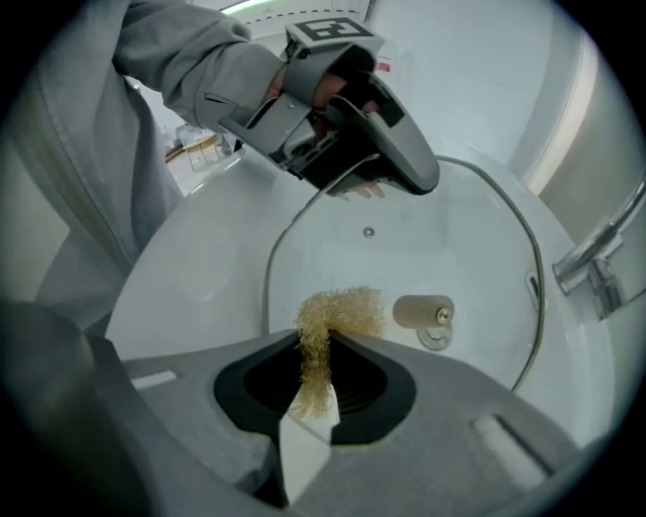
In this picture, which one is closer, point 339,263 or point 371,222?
point 339,263

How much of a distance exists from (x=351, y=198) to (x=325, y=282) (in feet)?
0.639

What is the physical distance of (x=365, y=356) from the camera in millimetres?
66

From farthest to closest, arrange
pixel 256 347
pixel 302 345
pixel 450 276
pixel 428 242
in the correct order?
1. pixel 428 242
2. pixel 450 276
3. pixel 302 345
4. pixel 256 347

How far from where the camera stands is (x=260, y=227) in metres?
0.256

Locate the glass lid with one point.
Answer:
(444, 232)

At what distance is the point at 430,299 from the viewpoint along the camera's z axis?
129mm

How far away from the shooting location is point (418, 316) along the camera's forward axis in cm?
12.8

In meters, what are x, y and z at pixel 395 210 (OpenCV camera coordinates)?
(0.158, -0.096, 0.299)

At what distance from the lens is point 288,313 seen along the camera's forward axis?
19.7cm

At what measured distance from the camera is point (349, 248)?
25.8 centimetres

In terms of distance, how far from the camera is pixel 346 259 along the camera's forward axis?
248 millimetres

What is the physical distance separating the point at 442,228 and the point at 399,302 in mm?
229

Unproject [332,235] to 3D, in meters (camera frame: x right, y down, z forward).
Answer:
(0.021, -0.035, 0.269)

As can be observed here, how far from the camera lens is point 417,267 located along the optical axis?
241mm

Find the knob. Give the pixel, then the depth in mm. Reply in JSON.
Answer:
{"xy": [422, 310], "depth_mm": 127}

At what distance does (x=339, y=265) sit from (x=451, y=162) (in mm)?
353

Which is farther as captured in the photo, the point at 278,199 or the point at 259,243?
the point at 278,199

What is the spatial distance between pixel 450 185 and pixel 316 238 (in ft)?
1.007
